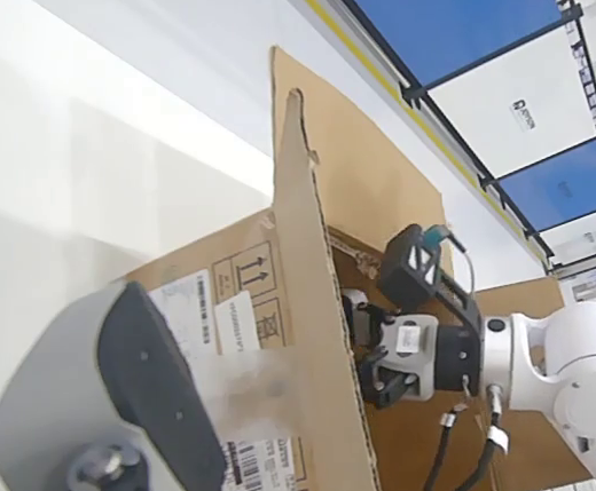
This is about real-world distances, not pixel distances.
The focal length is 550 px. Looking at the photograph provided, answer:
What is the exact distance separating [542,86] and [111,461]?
12.464 feet

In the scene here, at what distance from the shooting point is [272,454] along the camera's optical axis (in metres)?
0.309

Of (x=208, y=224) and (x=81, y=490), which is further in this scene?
(x=208, y=224)

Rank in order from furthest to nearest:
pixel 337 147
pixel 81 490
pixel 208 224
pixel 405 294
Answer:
1. pixel 208 224
2. pixel 337 147
3. pixel 405 294
4. pixel 81 490

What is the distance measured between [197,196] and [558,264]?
5.836 m

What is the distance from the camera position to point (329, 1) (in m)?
2.926

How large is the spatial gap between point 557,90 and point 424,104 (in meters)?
0.878

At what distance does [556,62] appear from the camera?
10.482 ft

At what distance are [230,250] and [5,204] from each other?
0.157 meters

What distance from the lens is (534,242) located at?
531.2 cm

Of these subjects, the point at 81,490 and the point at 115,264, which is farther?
the point at 115,264

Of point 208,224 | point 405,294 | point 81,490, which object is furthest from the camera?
point 208,224

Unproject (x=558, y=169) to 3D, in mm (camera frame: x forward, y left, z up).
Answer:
(4190, -2087, 638)

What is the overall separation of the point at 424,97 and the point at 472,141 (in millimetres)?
623

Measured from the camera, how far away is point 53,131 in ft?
1.523

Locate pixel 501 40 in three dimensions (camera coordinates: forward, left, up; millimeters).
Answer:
(3058, -1143, 1184)

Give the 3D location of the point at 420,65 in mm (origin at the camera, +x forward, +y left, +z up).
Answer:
(3258, -713, 1068)

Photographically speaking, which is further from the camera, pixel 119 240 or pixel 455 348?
pixel 119 240

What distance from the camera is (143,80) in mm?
566

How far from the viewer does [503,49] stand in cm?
311.8

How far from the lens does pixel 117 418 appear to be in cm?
8.8

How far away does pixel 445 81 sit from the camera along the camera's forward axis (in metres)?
3.365

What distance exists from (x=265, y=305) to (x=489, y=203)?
4470 mm
